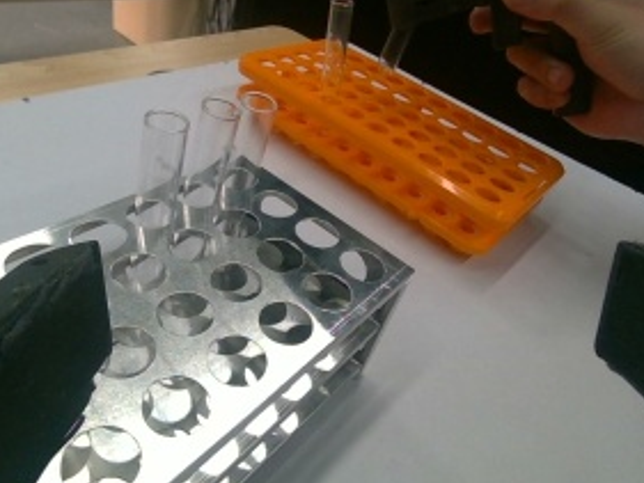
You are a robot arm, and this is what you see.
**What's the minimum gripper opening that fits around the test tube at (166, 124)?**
0.5 inches

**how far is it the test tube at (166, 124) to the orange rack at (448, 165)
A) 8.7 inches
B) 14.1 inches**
A

